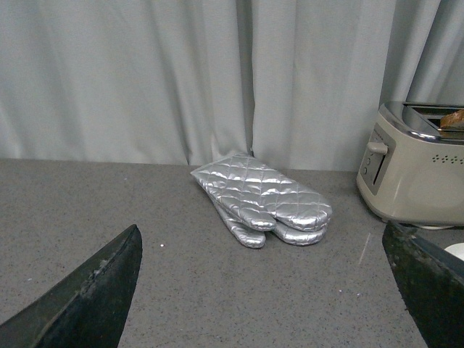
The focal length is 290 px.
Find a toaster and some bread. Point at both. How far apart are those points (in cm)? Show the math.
Toaster: at (409, 179), depth ≈ 46.6 cm
Bread: at (453, 121), depth ≈ 45.6 cm
Gap across the image ≈ 11.2 cm
Depth gap = 46.6 - 45.6 = 1.0 cm
Distance = √(gap across the image² + depth gap²) = √(11.2² + 1.0²) = 11.2 cm
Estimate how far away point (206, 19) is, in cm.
50.1
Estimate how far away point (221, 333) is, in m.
0.348
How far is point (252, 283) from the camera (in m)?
0.411
